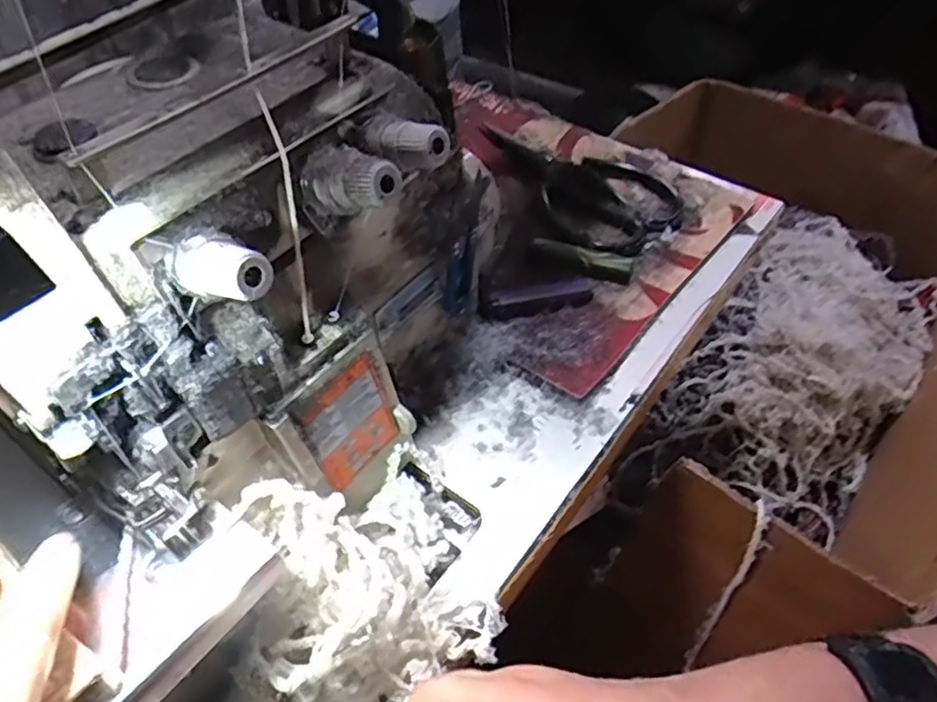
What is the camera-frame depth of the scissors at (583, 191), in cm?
56.9
